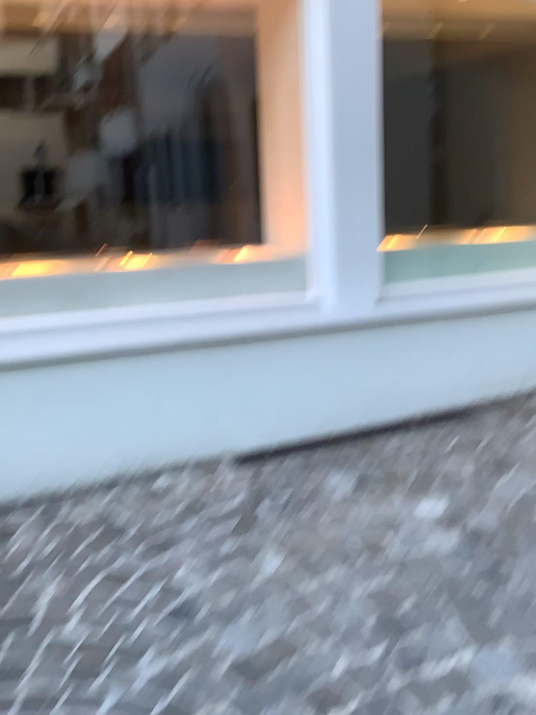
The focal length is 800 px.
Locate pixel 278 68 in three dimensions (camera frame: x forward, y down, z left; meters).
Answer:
(3.22, -1.18, -0.04)

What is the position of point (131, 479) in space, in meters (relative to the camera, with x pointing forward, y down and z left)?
(2.90, 0.43, 0.49)

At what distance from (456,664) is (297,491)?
39.5 inches

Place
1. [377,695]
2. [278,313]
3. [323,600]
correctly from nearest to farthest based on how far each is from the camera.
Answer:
[377,695]
[323,600]
[278,313]

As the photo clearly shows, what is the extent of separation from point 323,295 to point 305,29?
1034 mm

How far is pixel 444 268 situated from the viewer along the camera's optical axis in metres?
3.29

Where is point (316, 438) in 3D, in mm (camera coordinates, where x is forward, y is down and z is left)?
(3215, 320, -192)

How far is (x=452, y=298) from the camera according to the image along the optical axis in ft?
11.1

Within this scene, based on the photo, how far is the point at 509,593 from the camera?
2064 mm

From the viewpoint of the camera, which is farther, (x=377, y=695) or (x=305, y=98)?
(x=305, y=98)

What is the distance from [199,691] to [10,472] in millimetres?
1251

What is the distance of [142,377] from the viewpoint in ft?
9.72

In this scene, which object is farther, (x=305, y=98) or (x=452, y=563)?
(x=305, y=98)

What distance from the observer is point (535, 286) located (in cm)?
344

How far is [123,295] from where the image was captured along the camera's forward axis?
293 centimetres

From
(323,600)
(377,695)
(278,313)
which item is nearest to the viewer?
(377,695)

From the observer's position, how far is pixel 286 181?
3.34 m

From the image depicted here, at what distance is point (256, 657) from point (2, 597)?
2.56 ft

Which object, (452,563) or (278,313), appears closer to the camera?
(452,563)

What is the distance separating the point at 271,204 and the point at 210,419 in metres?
0.94

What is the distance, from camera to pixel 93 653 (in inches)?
80.6

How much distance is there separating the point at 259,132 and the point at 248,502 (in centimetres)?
152

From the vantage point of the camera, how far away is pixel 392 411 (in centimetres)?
327
